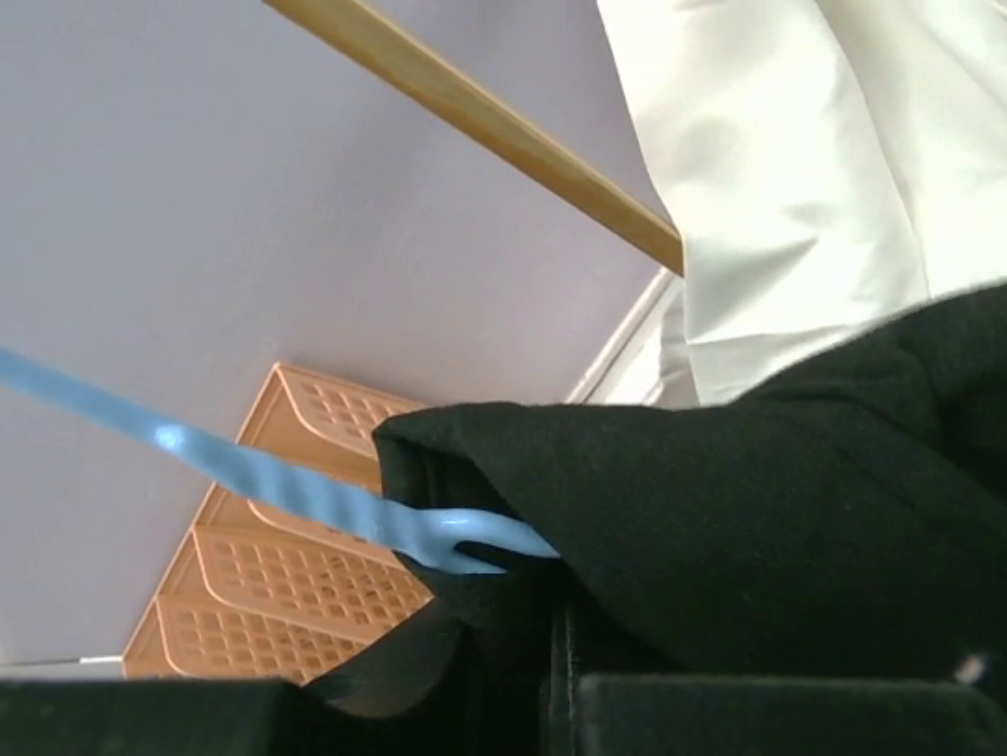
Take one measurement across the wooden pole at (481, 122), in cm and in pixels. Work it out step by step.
Real size ≈ 1.8 cm
Opposite edges: (471, 138), (497, 99)
Apparent size = sqrt((497 - 471)^2 + (138 - 99)^2) = 47 px
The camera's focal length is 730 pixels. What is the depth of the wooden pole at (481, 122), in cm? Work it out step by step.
Distance from the camera = focal length * real size / apparent size = 730 * 1.8 / 47 = 28.0 cm
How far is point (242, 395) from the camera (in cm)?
55.2
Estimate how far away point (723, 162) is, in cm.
37.1
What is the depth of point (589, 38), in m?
0.504
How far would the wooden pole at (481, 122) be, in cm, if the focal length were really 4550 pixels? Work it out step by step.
Distance from the camera = focal length * real size / apparent size = 4550 * 1.8 / 47 = 174.3 cm
